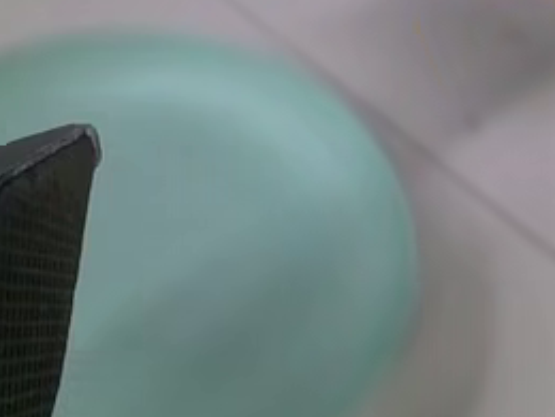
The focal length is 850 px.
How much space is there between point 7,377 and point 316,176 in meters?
0.24

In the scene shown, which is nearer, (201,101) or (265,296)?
(265,296)

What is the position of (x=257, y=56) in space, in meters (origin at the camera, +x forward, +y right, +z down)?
(0.345, -0.008, -0.063)

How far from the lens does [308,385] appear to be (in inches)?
10.20

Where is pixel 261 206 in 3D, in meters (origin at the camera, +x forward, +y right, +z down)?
(0.302, -0.006, -0.001)

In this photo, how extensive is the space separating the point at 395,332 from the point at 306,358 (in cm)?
3.5

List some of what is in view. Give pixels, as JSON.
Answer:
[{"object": "plate", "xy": [150, 261]}]

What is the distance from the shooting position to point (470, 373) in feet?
0.91

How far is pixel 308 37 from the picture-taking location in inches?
14.87

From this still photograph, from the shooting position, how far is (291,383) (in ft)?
0.84

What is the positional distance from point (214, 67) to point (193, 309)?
0.365 feet

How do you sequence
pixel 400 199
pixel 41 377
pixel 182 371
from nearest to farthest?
pixel 41 377 < pixel 182 371 < pixel 400 199

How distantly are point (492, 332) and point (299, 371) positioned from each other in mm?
71

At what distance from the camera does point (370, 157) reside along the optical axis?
12.63 inches

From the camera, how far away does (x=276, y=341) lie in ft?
0.87

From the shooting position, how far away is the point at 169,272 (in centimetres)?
28.3

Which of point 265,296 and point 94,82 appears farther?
point 94,82

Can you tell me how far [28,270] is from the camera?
8.0cm
